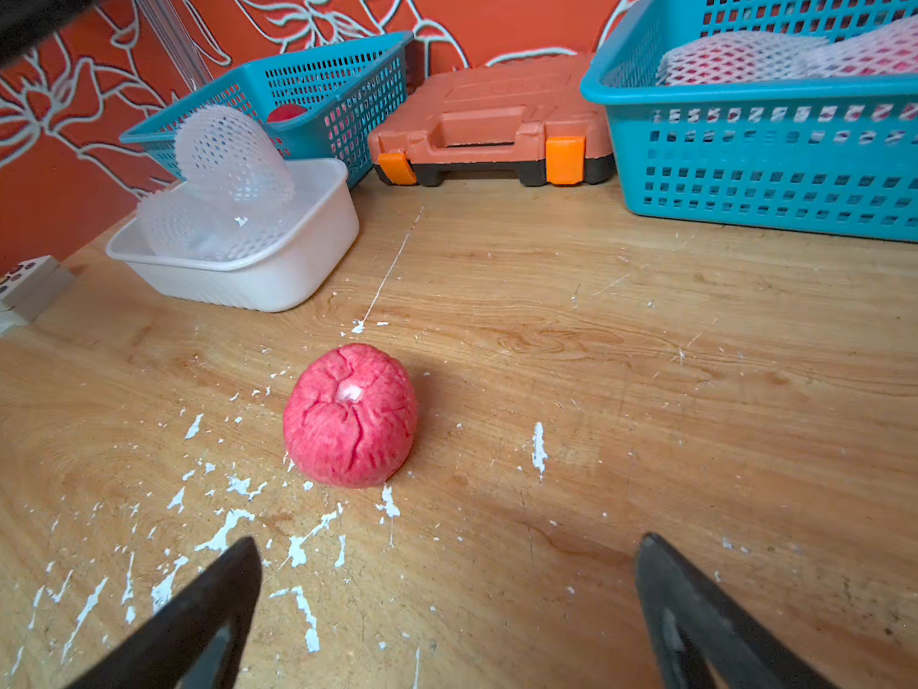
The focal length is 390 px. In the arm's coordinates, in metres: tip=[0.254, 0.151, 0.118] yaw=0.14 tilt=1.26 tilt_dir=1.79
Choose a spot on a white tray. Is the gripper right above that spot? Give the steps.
White tray: pixel (268, 281)
Where the gripper would land: (504, 641)
Gap right in the image ≈ -0.174 m
Gap up in the image ≈ 0.228 m
Image right, in the arm's axes = (cos(yaw), sin(yaw)) = (cos(0.14), sin(0.14)) = (0.990, 0.140)
Image up, in the arm's axes = (-sin(yaw), cos(yaw)) = (-0.140, 0.990)
Move = gap right × image right + gap up × image up = -0.174 × (0.990, 0.140) + 0.228 × (-0.140, 0.990) = (-0.204, 0.201) m
Target = tip + move = (0.254, 0.151) + (-0.204, 0.201) = (0.050, 0.352) m
Distance to move = √((-0.204)² + 0.201²) = 0.286 m
Lined up (within 0.02 m)? 0.286 ≥ 0.02, so no
